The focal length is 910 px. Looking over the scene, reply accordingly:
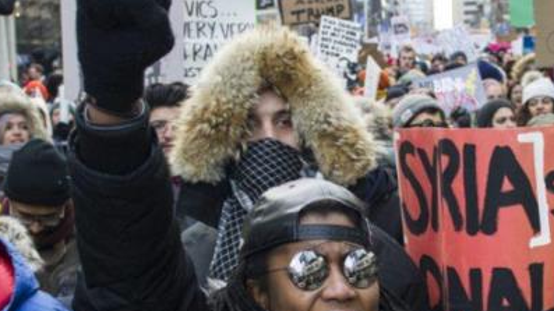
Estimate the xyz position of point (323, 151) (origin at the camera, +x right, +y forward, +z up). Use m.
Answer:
(0.16, 3.09, 0.01)

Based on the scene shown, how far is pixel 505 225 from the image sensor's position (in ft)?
7.66

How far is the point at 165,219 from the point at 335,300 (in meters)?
0.38

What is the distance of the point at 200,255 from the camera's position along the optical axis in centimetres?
294

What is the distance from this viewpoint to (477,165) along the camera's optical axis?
2.37m

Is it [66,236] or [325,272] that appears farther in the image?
[66,236]

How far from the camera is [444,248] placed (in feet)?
7.89

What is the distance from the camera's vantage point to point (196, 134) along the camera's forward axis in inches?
119

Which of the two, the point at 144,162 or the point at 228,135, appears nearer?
the point at 144,162

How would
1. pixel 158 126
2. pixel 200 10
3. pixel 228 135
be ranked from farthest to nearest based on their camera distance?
pixel 200 10, pixel 158 126, pixel 228 135

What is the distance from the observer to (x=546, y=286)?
234 cm

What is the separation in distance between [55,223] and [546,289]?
2.10 meters

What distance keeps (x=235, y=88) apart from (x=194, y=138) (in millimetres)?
217

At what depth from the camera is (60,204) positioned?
3.66 meters

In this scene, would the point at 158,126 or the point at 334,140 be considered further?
the point at 158,126

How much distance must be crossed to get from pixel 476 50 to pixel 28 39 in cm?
1963

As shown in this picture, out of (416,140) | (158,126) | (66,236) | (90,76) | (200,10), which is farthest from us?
(200,10)

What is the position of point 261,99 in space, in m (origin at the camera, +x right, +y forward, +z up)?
(-0.05, 3.13, 0.19)

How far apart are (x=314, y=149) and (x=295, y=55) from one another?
33cm

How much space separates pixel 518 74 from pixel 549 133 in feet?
29.4

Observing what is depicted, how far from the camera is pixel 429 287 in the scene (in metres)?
2.48

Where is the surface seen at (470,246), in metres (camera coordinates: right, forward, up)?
(0.51, 2.35, -0.24)

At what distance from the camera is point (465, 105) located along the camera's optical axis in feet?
32.9
